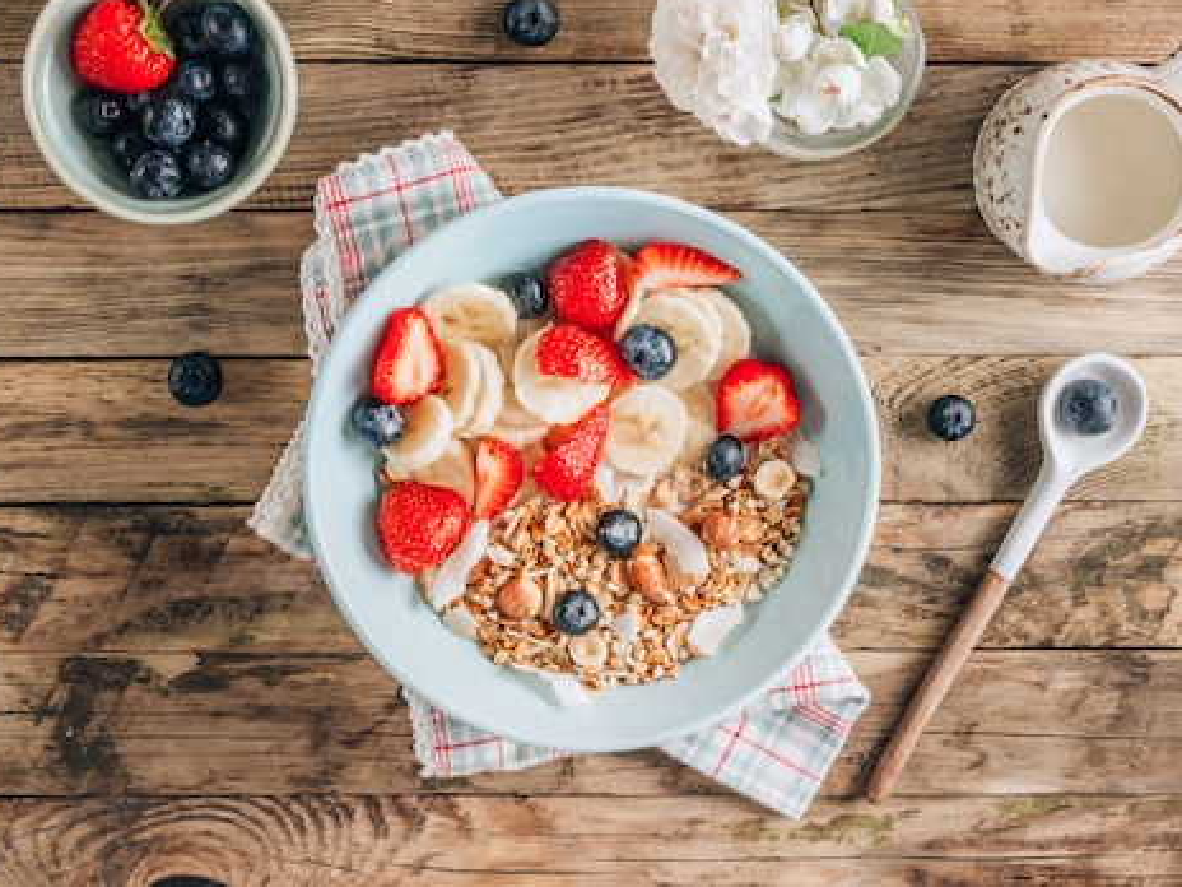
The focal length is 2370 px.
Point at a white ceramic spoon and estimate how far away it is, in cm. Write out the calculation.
Position in the image: (1020, 539)
Opposite edges: (867, 799), (1122, 360)
Apparent size = sqrt((1122 - 867)^2 + (799 - 360)^2) = 508 px
True size ≈ 16.1 cm
Depth = focal length * true size / apparent size = 2370 * 16.1 / 508 = 75.1 cm
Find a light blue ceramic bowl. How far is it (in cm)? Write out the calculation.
Position in the image: (768, 618)
Opposite edges: (319, 551), (869, 403)
Apparent size = sqrt((869 - 319)^2 + (551 - 403)^2) = 570 px
True size ≈ 16.7 cm
Depth = focal length * true size / apparent size = 2370 * 16.7 / 570 = 69.4 cm
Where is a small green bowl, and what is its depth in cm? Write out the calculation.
Position in the image: (64, 85)
Opposite edges: (36, 19), (278, 159)
Apparent size = sqrt((278 - 36)^2 + (159 - 19)^2) = 280 px
True size ≈ 8.3 cm
Depth = focal length * true size / apparent size = 2370 * 8.3 / 280 = 70.3 cm
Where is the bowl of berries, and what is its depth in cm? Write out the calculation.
Position in the image: (589, 467)
Opposite edges: (304, 483), (880, 452)
Apparent size = sqrt((880 - 304)^2 + (483 - 452)^2) = 577 px
True size ≈ 17.1 cm
Depth = focal length * true size / apparent size = 2370 * 17.1 / 577 = 70.2 cm
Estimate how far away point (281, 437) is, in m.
0.755
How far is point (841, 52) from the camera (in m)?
0.683
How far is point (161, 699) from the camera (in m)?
0.766
